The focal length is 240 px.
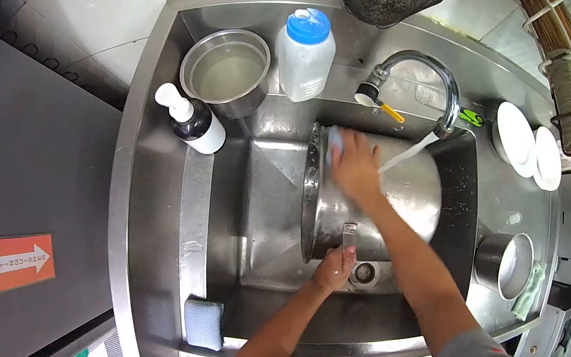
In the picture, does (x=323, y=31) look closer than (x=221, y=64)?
Yes

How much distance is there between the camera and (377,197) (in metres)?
0.407

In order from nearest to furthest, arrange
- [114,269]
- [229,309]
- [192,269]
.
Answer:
[114,269]
[192,269]
[229,309]

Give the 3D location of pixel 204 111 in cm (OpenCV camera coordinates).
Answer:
(-12.4, -10.6, 35.1)

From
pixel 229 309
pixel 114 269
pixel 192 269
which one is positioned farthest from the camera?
pixel 229 309

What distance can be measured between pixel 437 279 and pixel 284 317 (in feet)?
0.871

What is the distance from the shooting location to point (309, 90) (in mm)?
431

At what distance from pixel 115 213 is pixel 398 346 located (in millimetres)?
1267

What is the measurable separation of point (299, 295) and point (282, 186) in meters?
0.442

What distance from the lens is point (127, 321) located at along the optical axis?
25.3 cm

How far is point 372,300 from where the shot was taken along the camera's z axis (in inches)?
28.74

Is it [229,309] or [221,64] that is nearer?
[221,64]

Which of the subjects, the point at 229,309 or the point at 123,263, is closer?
the point at 123,263

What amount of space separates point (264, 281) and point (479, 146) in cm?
77.0

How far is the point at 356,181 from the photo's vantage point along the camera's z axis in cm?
42.4

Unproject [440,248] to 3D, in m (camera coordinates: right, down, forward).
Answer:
(0.458, 0.191, 0.591)

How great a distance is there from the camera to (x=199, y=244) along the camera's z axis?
0.443 meters

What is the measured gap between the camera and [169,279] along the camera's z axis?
40.5cm

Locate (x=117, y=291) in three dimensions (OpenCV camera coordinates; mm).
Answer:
(-244, 150, 259)

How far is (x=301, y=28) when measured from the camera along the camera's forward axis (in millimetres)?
288

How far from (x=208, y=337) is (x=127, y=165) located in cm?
35.4

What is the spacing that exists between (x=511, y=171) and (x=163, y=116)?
0.828 meters

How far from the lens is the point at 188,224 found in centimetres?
44.6
